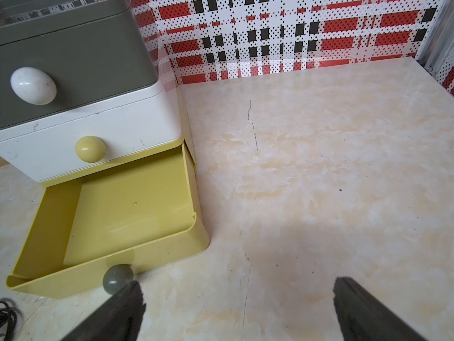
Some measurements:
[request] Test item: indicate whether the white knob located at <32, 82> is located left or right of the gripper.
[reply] left
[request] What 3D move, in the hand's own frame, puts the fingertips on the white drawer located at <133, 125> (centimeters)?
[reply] 12.7cm to the left, 3.2cm up, 18.1cm forward
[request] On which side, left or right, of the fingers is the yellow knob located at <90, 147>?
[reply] left
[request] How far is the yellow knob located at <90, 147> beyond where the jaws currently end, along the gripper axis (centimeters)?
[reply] 15.6cm
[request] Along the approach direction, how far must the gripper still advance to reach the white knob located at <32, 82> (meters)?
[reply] 0.125m
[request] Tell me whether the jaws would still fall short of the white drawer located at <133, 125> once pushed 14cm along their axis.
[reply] yes
